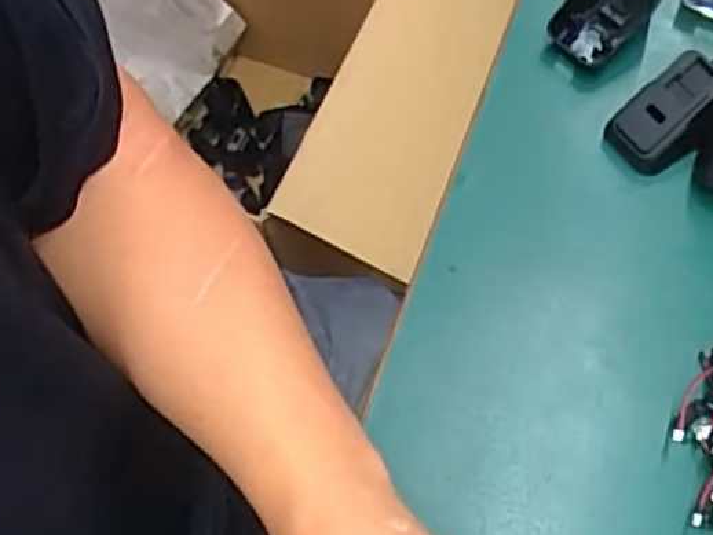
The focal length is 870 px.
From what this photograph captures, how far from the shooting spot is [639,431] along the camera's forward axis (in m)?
0.43

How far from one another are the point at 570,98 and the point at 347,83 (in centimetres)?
20.7

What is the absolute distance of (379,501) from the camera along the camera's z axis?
385 millimetres

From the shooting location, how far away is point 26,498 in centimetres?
34.0

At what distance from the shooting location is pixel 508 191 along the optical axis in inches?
18.81

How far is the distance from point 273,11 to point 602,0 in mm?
544

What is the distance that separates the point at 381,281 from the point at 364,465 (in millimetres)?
255

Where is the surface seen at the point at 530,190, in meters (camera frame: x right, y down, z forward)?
(0.098, -0.044, 0.477)

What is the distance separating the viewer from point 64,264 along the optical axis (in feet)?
1.32

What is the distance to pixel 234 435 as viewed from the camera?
393 mm

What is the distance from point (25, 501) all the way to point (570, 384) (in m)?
0.25

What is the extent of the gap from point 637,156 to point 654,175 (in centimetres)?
1.5

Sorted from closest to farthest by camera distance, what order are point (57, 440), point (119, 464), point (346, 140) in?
1. point (57, 440)
2. point (119, 464)
3. point (346, 140)

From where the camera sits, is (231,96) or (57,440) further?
(231,96)

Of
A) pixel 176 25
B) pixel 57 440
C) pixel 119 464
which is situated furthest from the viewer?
pixel 176 25

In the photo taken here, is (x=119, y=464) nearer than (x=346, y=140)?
Yes

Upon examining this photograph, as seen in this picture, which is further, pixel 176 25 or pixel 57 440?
pixel 176 25

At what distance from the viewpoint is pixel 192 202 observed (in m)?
0.42

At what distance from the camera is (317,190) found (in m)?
0.62

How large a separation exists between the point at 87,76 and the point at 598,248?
0.881 feet

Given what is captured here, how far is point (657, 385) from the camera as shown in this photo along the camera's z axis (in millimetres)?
433

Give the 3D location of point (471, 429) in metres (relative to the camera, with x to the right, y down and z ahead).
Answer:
(0.058, 0.080, 0.435)

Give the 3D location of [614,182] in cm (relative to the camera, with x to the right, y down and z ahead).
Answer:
(14.7, -4.9, 47.8)
